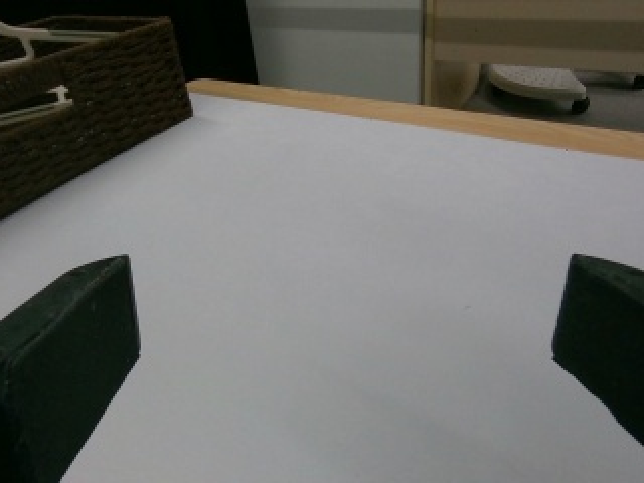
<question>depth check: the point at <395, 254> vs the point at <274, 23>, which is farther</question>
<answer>The point at <274, 23></answer>
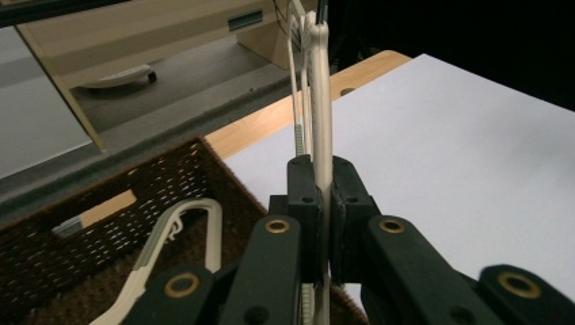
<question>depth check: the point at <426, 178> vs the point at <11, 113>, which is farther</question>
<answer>The point at <11, 113></answer>
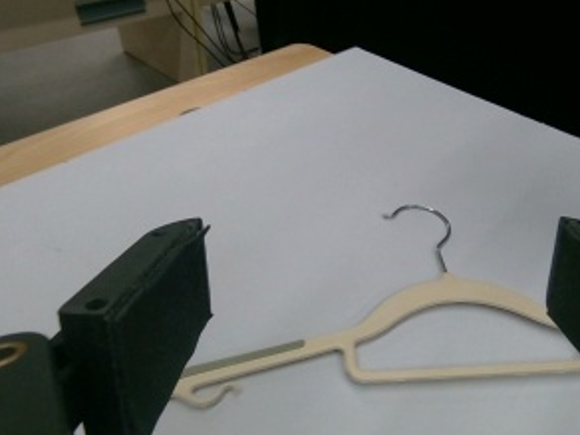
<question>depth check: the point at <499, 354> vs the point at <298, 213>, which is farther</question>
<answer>The point at <298, 213></answer>
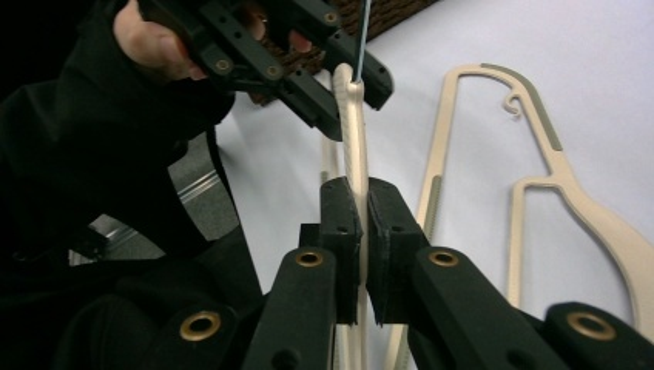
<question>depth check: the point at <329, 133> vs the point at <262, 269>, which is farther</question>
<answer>The point at <262, 269></answer>
